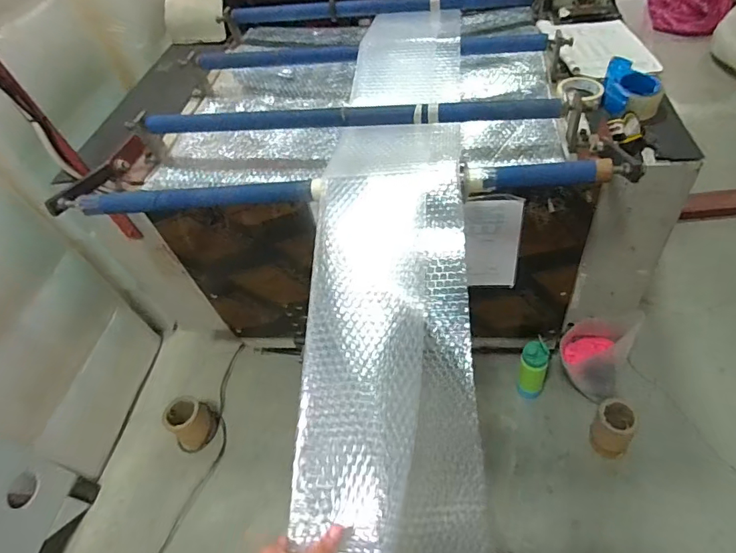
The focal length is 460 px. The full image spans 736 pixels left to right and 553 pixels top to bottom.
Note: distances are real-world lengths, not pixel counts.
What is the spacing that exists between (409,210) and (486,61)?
60.3 centimetres

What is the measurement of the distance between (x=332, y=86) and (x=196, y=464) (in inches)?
42.94

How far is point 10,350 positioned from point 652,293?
6.166ft

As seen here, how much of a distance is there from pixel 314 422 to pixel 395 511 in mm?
137

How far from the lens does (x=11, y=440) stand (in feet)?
3.90

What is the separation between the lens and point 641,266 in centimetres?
99.1

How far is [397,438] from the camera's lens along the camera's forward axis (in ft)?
1.76

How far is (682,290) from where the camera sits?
56.59 inches

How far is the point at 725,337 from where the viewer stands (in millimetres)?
1334

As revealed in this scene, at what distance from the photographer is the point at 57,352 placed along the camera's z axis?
130.4 cm

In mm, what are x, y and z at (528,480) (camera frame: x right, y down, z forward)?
(439, 545, 1233)

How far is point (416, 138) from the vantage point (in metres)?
0.82

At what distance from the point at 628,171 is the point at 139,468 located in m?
1.39

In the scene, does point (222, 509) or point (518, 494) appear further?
point (222, 509)

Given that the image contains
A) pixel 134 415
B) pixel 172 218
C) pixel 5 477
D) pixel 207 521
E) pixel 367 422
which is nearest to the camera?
pixel 367 422

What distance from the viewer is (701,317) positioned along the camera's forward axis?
4.481ft

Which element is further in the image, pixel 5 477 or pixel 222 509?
pixel 222 509

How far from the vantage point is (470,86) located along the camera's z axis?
1.04 meters

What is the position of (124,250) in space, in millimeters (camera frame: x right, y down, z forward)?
(-707, -81, 1449)

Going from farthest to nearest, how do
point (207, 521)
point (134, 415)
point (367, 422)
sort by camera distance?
1. point (134, 415)
2. point (207, 521)
3. point (367, 422)

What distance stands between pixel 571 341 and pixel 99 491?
1373 mm

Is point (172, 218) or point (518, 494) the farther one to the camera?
point (518, 494)

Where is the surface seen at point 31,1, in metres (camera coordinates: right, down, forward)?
(-0.837, -0.695, 1.222)
